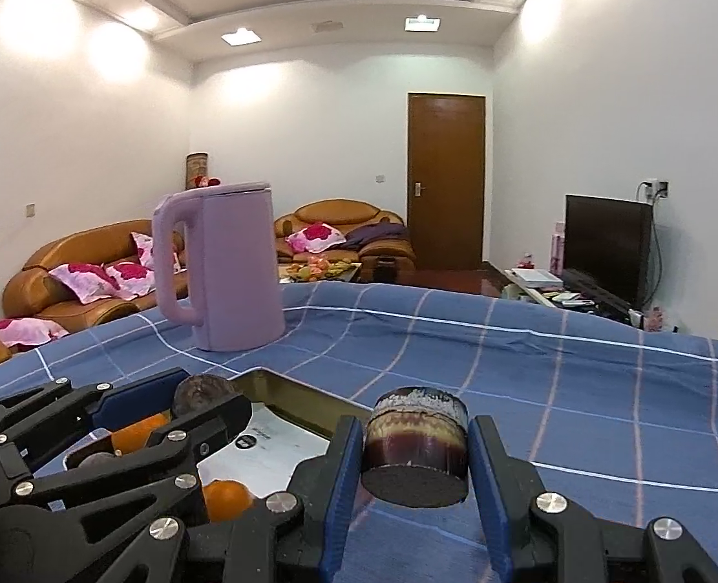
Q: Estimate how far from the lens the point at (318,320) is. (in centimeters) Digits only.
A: 56
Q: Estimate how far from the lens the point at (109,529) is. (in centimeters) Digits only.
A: 8
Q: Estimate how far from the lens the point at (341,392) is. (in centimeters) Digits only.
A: 39
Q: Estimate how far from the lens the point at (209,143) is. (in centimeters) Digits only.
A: 430
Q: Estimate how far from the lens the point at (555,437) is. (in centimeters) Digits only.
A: 28
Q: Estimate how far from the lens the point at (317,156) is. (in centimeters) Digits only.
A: 427
